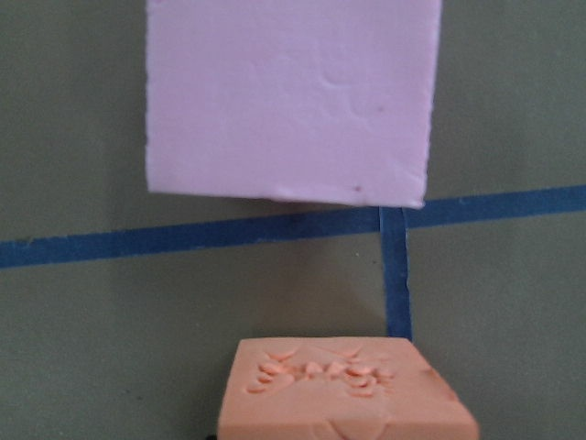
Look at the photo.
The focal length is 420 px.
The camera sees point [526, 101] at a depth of 6.0 inches.
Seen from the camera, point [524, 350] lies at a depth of 6.5 inches.
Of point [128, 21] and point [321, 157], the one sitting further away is point [128, 21].
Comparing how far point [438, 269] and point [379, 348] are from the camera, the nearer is point [379, 348].
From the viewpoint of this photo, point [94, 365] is 6.3 inches away.
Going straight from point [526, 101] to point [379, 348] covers 4.0 inches.
